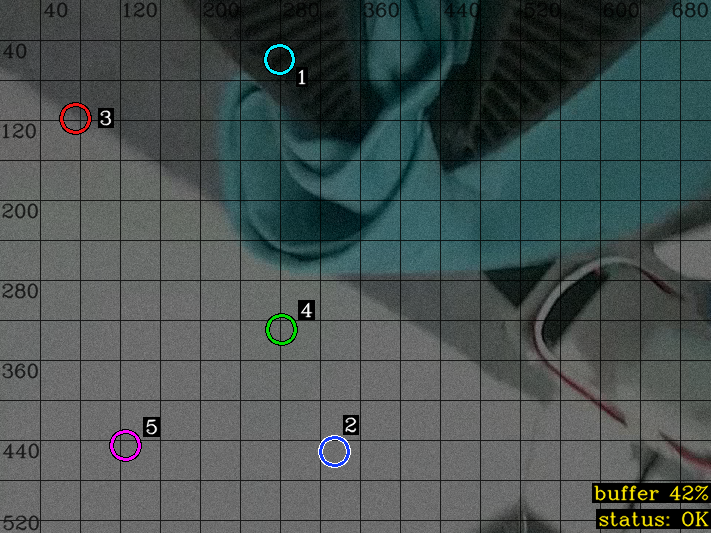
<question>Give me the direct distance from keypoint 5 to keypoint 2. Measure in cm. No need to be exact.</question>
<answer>14 cm</answer>
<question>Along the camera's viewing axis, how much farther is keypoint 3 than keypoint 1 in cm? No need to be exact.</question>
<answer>41 cm</answer>
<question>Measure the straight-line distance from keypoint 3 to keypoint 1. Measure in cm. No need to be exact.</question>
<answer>46 cm</answer>
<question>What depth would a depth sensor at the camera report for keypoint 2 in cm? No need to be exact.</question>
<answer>48 cm</answer>
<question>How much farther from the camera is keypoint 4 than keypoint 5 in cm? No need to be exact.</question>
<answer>11 cm</answer>
